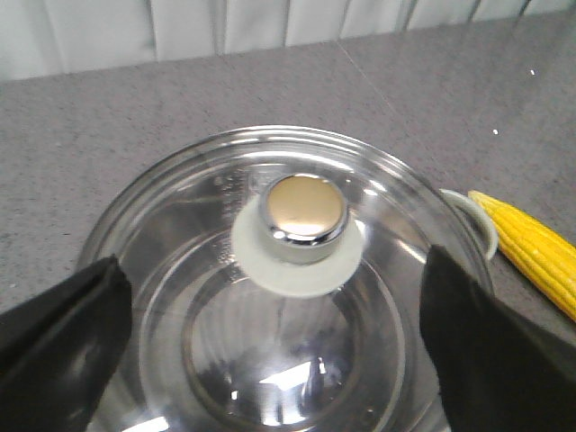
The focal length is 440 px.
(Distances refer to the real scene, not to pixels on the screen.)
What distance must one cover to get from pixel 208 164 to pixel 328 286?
146mm

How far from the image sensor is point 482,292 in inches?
3.29

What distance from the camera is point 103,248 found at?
10.28 inches

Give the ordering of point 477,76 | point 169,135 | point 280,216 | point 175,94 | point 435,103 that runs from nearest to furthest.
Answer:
point 280,216 → point 169,135 → point 175,94 → point 435,103 → point 477,76

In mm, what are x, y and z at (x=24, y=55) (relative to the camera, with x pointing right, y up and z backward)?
(-318, 170, -536)

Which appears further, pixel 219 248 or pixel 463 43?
pixel 463 43

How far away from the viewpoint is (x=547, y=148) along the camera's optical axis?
568 millimetres

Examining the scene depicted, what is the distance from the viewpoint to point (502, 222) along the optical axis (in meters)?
0.437

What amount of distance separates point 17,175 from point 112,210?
24.6 centimetres

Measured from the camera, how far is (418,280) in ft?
0.995

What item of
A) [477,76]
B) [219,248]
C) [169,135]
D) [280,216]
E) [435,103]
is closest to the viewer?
[280,216]

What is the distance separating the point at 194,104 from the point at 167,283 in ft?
0.979

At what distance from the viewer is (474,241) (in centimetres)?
28.4

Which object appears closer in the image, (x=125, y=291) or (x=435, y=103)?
(x=125, y=291)

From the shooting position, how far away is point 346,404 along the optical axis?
0.287m

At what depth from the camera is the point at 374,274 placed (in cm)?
32.4

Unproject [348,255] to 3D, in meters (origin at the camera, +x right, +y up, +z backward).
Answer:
(0.031, -0.030, -0.226)

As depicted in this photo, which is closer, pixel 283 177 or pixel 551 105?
pixel 283 177

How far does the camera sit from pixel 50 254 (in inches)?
15.73

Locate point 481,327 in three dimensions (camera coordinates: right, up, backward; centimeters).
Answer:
(3.6, -2.4, -8.2)

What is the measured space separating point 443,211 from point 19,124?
465 mm

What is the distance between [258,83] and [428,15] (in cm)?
33.7

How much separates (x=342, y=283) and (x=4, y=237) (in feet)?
1.127
